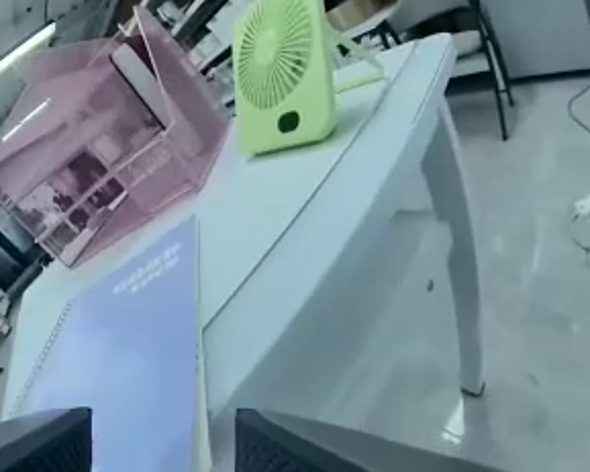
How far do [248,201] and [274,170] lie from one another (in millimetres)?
43

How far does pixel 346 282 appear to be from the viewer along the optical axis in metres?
0.18

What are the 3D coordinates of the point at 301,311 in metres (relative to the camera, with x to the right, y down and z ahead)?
(0.004, 0.035, 0.150)

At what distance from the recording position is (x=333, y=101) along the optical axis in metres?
0.26

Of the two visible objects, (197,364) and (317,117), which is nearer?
(197,364)

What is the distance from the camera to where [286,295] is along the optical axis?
0.520 ft

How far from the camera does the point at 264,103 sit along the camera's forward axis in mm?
306

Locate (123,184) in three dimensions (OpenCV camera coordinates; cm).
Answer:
(-21.4, -7.1, 35.3)

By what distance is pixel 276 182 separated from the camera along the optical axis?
26.6 centimetres

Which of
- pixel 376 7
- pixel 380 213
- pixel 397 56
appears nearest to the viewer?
pixel 380 213

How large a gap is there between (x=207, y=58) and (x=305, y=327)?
10.212ft

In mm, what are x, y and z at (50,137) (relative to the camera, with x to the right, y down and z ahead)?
(-306, -142, 310)

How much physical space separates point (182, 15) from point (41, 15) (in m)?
2.11

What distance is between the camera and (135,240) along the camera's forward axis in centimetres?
35.4

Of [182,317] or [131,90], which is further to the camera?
[131,90]

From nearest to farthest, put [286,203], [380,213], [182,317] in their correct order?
[182,317] → [380,213] → [286,203]

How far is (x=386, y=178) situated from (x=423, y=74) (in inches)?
6.15

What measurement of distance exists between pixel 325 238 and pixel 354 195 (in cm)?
3.7

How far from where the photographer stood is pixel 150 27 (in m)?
0.44

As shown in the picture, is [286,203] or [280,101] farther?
[280,101]

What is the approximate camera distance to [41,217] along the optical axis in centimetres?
38.2

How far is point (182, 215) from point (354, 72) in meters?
0.28

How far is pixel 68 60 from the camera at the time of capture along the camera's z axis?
32.7 centimetres
